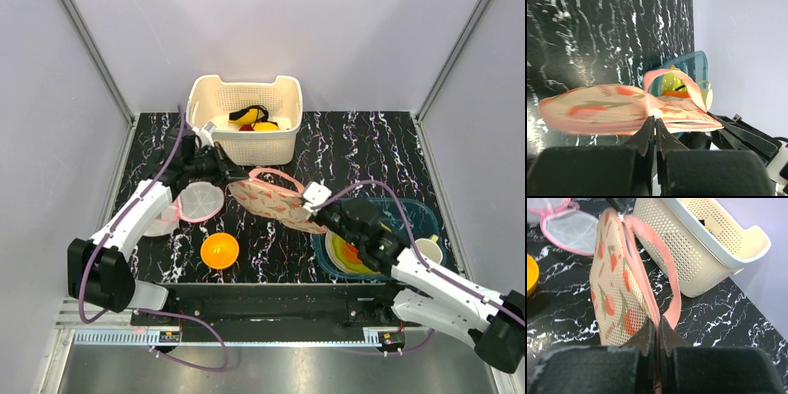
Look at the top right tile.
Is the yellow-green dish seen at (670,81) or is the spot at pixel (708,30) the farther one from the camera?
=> The spot at pixel (708,30).
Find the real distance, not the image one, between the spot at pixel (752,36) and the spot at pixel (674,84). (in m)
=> 0.386 metres.
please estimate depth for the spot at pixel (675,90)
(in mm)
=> 542 millimetres.
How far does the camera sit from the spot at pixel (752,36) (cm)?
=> 63.8 centimetres.
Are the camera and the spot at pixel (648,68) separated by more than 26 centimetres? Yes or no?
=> Yes.
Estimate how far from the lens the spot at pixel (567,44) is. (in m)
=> 0.284 metres.
